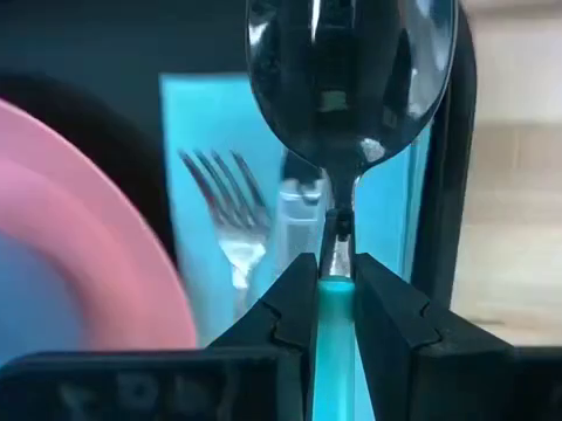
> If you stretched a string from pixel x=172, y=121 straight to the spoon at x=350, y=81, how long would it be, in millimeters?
Approximately 114 millimeters.
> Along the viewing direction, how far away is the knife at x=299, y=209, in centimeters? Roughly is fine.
17 centimeters, roughly.
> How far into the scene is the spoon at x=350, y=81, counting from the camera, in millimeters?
It's 90 millimeters away.
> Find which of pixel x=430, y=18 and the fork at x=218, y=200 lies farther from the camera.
The fork at x=218, y=200, it's more distant.
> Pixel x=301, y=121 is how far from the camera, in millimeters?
Around 97 millimeters.
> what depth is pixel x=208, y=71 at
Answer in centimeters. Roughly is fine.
Maybe 17 centimeters.
